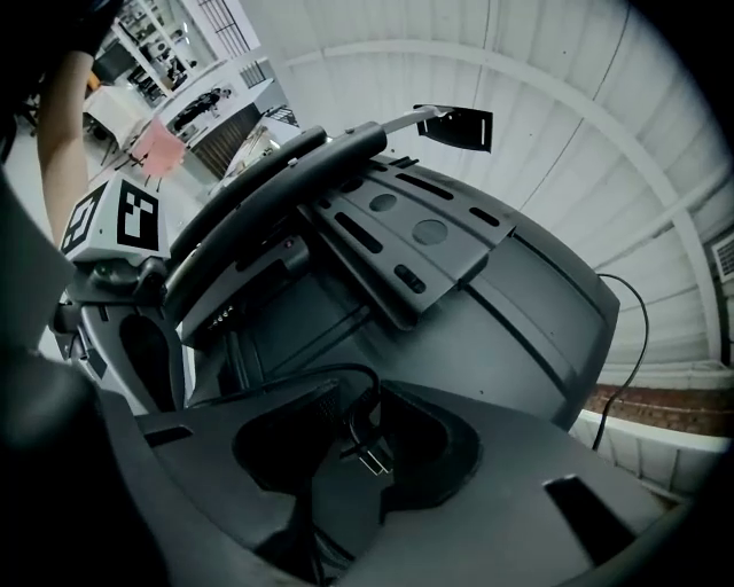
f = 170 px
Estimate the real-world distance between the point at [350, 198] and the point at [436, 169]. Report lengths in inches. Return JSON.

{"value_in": 85.4}

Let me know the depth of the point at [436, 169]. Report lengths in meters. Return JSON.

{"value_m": 1.670}

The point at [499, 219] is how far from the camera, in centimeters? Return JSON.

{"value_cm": 12.5}

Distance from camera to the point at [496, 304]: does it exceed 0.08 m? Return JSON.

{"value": true}

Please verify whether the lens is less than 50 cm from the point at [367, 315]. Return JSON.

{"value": true}

